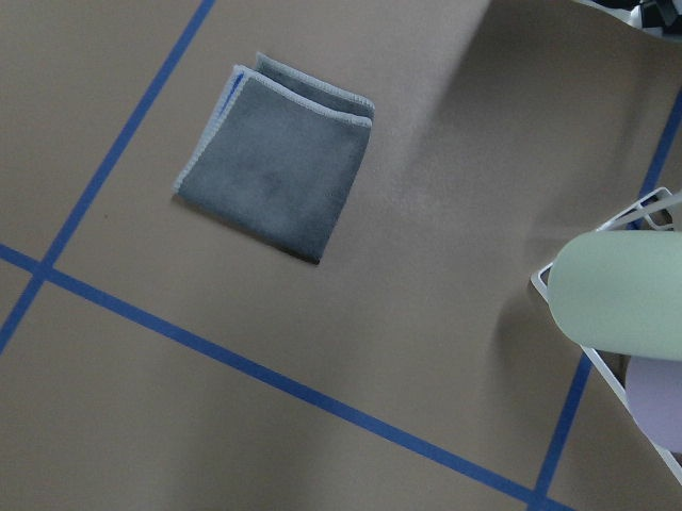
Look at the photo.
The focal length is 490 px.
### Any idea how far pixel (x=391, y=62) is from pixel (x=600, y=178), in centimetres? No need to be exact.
19

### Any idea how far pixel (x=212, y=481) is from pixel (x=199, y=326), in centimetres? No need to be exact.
11

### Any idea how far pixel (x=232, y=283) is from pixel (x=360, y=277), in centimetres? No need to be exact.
10

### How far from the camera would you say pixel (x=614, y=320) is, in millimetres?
265

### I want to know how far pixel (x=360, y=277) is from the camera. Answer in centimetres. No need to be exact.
37

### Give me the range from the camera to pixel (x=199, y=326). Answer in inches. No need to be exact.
14

